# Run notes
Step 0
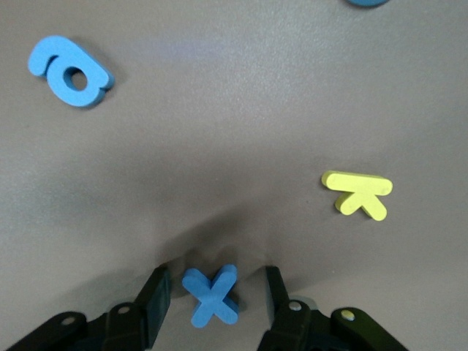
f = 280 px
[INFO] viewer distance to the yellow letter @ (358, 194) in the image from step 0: 5 in
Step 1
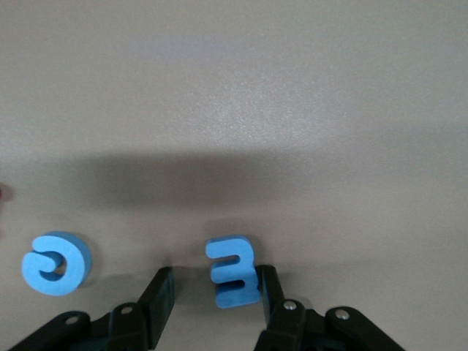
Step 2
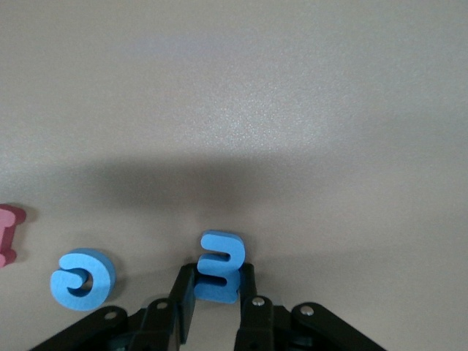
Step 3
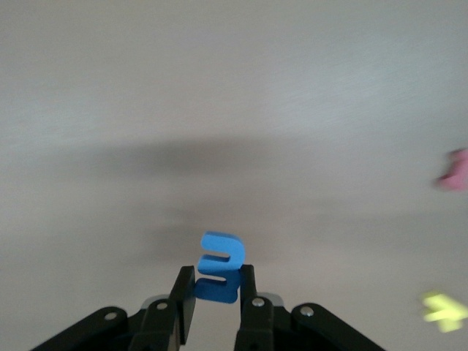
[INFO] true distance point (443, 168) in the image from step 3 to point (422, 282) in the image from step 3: 4 in
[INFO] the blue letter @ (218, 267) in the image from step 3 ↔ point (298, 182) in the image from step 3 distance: 5 in
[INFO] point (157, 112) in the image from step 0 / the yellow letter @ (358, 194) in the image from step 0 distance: 4 in
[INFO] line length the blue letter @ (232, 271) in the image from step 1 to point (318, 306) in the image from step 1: 2 in
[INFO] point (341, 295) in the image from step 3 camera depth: 10 in
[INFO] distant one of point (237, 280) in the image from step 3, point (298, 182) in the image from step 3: point (298, 182) in the image from step 3
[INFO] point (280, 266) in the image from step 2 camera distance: 6 in
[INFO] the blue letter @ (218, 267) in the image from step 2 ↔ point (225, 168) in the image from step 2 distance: 2 in
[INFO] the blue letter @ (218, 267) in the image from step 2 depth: 6 in
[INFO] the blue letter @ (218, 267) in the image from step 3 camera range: 6 in
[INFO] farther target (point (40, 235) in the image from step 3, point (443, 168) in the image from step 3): point (40, 235) in the image from step 3
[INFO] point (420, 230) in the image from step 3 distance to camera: 9 in
